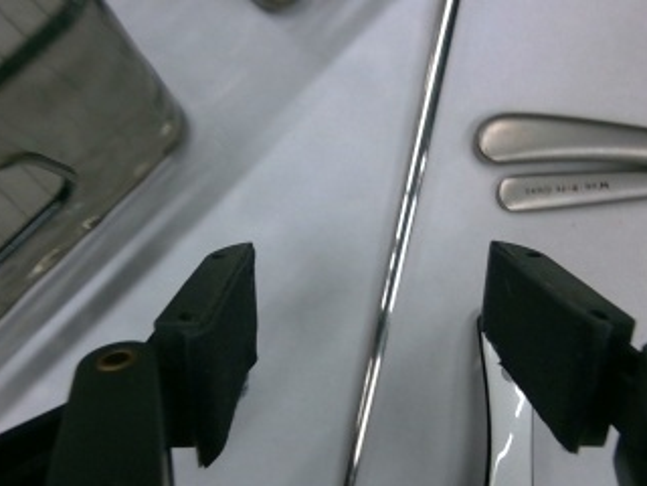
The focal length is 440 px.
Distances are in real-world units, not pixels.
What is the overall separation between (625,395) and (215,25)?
0.513 feet

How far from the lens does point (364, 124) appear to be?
0.153 m

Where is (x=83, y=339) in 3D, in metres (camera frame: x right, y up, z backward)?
(-0.079, -0.032, -0.146)

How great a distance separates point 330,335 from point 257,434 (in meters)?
0.041

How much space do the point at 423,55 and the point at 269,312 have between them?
10.5 cm

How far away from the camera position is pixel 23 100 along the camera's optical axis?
3.19 inches

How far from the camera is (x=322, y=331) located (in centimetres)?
14.9

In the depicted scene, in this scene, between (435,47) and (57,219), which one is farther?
(435,47)

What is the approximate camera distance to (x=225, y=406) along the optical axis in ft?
0.248

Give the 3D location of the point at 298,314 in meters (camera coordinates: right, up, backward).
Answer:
(-0.008, -0.024, -0.149)

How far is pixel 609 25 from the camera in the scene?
0.516 ft

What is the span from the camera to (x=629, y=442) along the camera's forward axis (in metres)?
0.060

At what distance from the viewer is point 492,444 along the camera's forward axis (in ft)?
0.487

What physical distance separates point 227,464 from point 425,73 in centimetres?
15.0

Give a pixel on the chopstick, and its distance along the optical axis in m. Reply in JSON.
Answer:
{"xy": [409, 191], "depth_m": 0.152}

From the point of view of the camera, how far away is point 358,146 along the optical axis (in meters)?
0.152

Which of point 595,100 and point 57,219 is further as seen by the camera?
point 595,100

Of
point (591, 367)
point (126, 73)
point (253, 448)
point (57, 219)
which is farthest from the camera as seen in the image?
point (253, 448)
